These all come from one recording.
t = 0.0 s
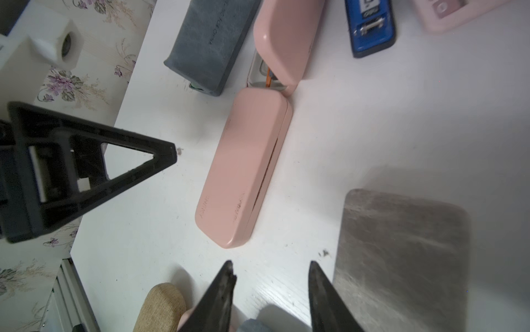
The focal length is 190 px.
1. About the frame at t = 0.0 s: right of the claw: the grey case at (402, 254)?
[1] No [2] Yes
[2]
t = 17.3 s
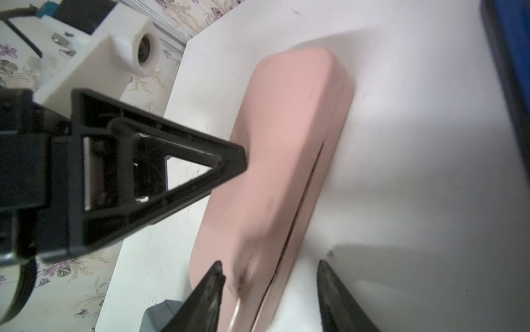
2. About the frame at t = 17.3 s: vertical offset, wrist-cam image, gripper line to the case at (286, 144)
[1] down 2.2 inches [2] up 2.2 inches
[2]
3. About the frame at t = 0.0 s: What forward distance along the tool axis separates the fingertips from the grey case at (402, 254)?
0.6 inches.
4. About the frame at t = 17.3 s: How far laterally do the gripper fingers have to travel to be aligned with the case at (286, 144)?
Right 0.4 inches.
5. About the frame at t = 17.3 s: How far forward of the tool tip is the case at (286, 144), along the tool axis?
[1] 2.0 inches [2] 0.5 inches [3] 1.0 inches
[3]
